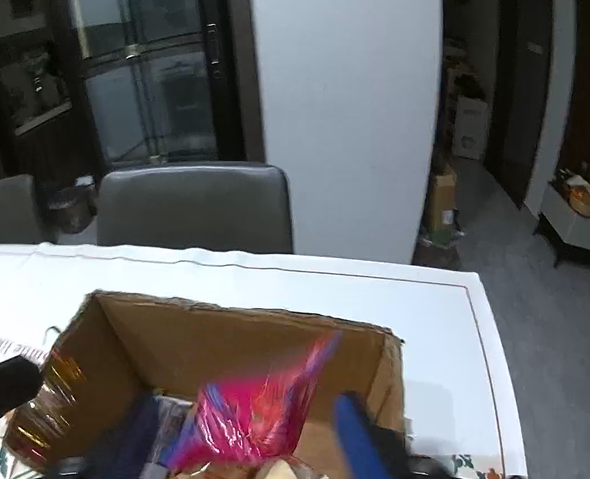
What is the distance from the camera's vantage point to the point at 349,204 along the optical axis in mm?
1336

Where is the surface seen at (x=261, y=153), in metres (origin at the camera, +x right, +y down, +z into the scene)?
(-0.116, -0.318, 1.262)

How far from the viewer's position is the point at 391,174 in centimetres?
124.4

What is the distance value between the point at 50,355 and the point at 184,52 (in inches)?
50.05

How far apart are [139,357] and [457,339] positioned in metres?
0.37

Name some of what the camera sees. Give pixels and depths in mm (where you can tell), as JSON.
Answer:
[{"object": "box", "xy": [139, 342], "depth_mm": 270}, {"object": "pink snack bag", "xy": [259, 410]}]

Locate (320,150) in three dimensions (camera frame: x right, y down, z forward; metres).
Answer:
(0.096, -0.320, 1.227)

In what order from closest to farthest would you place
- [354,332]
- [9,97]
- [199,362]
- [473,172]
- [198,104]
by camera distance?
[354,332], [199,362], [198,104], [9,97], [473,172]

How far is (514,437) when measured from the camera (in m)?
0.28

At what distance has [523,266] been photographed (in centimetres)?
171.8

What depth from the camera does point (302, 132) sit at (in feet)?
3.93

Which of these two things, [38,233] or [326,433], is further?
[38,233]

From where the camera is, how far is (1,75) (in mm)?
1711

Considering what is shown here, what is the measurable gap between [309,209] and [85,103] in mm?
1089

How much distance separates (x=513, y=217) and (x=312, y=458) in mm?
2500

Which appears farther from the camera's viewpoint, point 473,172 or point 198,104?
point 473,172

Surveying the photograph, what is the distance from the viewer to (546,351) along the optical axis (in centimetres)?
122.8

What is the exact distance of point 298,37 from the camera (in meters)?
1.00
